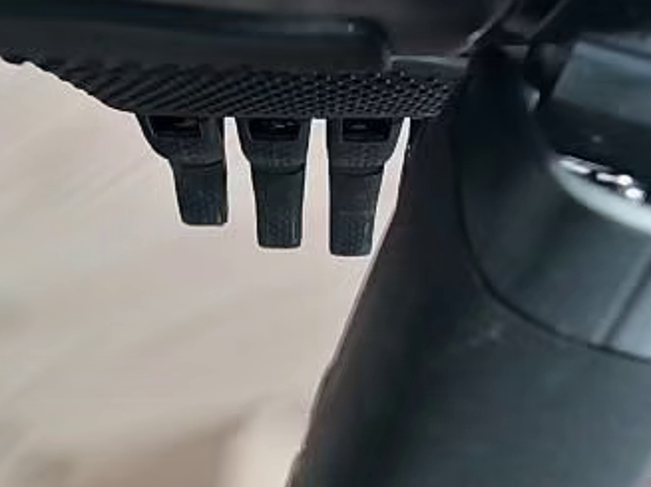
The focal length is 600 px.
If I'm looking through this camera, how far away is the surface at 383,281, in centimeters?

7.0

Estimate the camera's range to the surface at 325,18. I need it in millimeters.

59

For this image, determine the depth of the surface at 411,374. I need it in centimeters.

6.8

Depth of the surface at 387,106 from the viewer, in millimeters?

87

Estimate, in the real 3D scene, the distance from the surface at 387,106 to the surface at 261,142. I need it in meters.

0.056

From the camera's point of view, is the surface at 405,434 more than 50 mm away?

Yes.

